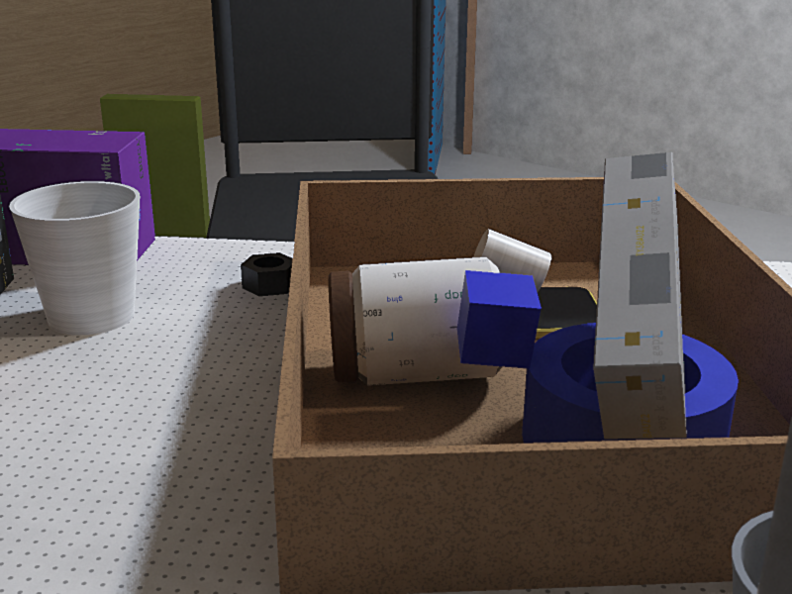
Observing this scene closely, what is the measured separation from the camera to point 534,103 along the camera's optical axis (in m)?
3.618

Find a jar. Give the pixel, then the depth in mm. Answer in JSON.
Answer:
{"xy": [401, 322], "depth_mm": 572}

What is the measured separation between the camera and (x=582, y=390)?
0.513 meters

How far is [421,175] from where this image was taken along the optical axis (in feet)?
6.402

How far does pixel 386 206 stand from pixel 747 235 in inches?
96.88

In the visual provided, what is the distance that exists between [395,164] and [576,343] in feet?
10.374

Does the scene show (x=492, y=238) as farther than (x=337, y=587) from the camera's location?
Yes

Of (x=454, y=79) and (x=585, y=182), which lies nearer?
(x=585, y=182)

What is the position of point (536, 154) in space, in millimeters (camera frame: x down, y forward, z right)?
(-540, 3683, 533)

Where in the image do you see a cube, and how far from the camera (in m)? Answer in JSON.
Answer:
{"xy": [498, 319], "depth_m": 0.520}

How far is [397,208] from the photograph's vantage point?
0.783 m

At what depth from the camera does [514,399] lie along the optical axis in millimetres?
600

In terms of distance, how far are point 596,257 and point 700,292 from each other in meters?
0.117

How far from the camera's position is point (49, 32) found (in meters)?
3.346

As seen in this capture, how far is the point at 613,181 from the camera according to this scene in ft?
1.833

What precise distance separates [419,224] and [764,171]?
266.5cm

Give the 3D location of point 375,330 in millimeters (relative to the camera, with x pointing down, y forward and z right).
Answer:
(20, 571, -12)

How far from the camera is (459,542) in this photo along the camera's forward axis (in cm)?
43.3
